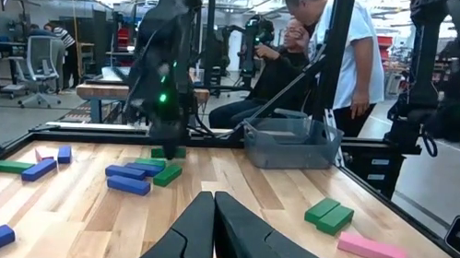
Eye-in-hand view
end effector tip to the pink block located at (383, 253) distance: 36.5 centimeters
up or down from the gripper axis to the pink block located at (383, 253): down
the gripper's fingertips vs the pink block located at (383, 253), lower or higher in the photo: higher
